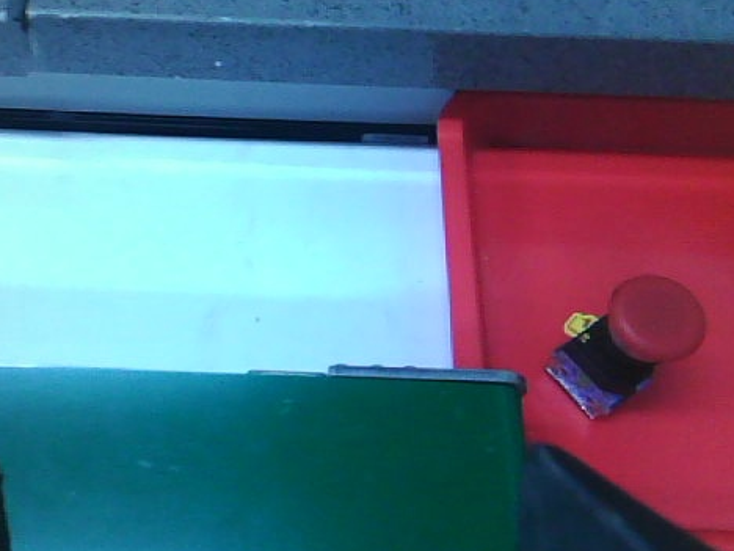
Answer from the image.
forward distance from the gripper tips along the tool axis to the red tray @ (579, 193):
0.327 metres
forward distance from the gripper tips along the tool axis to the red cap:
0.186 metres
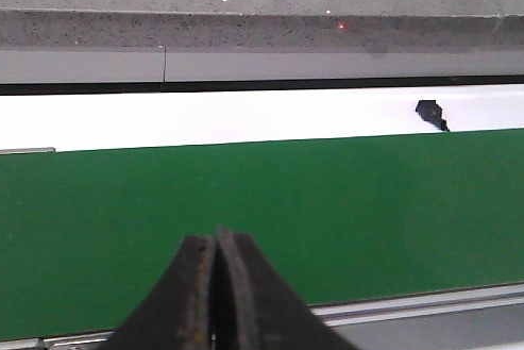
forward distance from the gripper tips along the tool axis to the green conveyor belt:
0.185 metres
